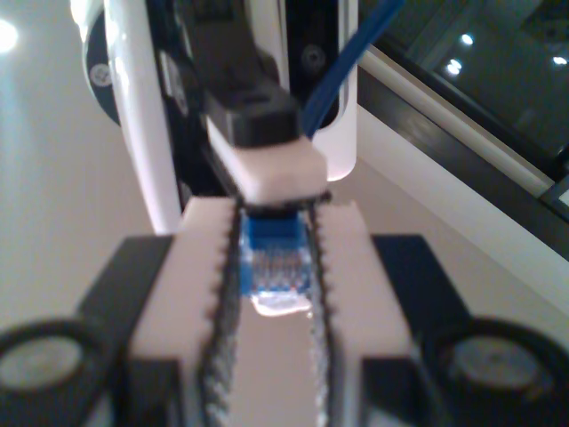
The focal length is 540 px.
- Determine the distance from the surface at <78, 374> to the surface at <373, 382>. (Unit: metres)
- about 0.036 metres
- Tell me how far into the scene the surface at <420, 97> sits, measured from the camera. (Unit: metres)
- about 2.116 metres
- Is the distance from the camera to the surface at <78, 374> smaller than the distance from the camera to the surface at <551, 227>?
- yes
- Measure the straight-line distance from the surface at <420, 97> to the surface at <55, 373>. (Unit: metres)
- about 2.182 metres
